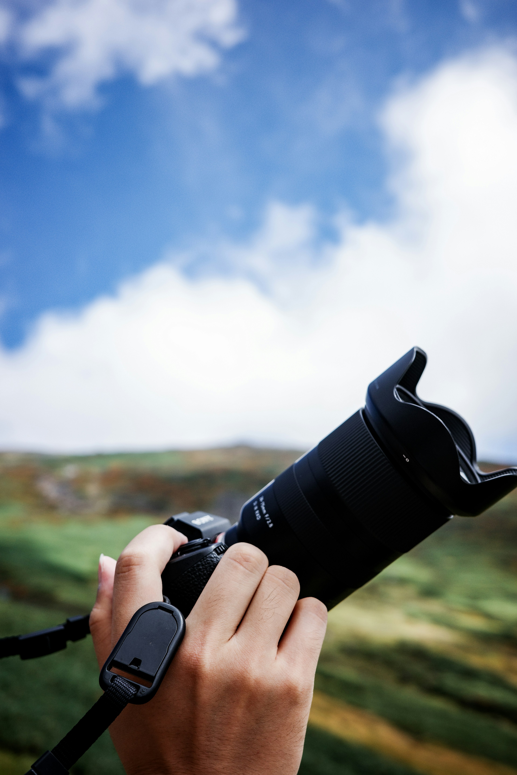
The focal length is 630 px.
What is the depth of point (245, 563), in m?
0.29
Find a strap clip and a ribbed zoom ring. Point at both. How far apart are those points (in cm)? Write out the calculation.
Strap clip: pixel (146, 649), depth ≈ 25.4 cm
Ribbed zoom ring: pixel (377, 487), depth ≈ 31.8 cm
Difference across the image ≈ 11.9 cm
Depth difference = 31.8 - 25.4 = 6.4 cm
Straight-line distance = √(difference across the image² + depth difference²) = √(11.9² + 6.4²) = 13.5 cm
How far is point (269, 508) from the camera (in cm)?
34.8
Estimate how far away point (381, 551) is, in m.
0.33
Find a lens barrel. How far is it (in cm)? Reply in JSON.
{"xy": [338, 514], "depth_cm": 32.7}
